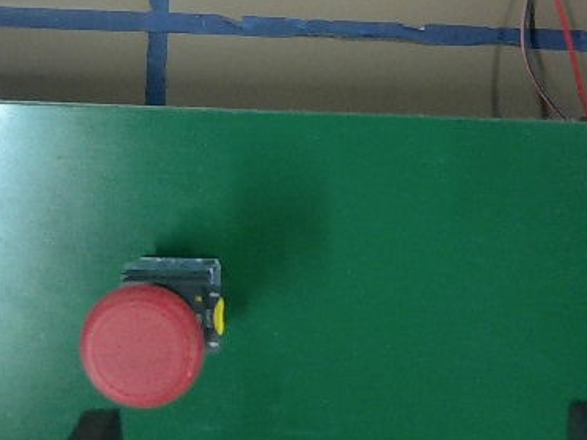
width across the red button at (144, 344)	4.1cm.
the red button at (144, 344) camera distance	24.1cm.
